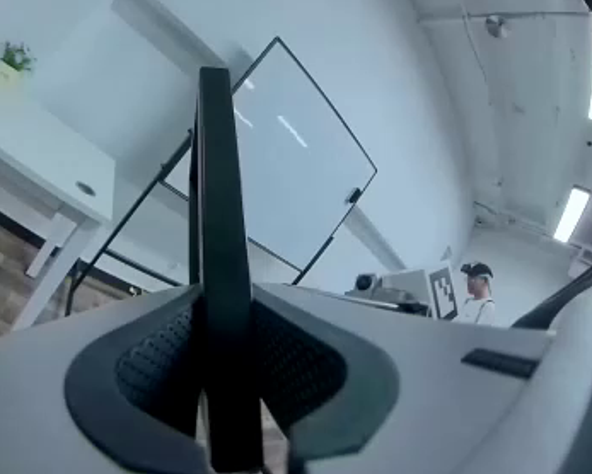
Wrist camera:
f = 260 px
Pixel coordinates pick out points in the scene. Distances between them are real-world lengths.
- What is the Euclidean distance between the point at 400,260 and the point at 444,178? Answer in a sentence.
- Measured in 3D, the distance from the point at 400,260 to the point at 444,178 is 3.5 ft.
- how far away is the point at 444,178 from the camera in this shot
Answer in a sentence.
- The camera depth at the point at 444,178 is 9.6 ft.
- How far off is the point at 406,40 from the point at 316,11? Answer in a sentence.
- The point at 406,40 lies at a distance from the point at 316,11 of about 3.2 ft.
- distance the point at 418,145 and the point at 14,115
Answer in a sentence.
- The Euclidean distance from the point at 418,145 to the point at 14,115 measures 9.2 ft.
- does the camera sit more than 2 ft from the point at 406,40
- Yes.
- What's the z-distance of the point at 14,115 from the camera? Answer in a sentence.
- Seen from the camera, the point at 14,115 lies at a depth of 1.3 ft.
